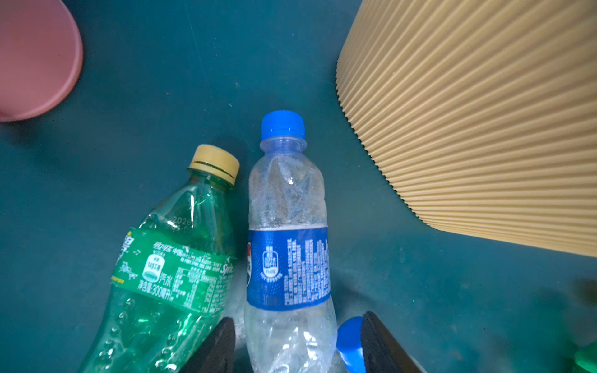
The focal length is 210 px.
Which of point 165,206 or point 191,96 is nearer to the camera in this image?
point 165,206

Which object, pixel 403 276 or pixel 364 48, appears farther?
pixel 403 276

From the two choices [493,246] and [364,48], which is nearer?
[364,48]

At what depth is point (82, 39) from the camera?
14.3 cm

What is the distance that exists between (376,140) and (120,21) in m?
0.20

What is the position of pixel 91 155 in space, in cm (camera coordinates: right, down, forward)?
(-13.8, -3.1, 14.3)

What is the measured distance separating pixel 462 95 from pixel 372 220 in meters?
0.11

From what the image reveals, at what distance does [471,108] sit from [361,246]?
0.12 meters

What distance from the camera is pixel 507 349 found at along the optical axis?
0.21 metres

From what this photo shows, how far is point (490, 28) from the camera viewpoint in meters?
0.07

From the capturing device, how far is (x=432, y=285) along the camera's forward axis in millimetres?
193

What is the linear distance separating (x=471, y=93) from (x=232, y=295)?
176mm

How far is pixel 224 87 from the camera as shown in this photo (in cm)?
16.0

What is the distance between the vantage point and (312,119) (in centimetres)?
17.3

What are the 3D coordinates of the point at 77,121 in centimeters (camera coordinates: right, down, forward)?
(-14.6, -5.2, 14.1)

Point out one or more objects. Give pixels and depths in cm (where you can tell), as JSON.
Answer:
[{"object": "clear blue-label bottle", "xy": [287, 258]}, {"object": "green bottle", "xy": [168, 274], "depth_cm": 11.5}]

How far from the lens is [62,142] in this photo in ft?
0.46

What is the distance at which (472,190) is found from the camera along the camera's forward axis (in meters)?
0.12
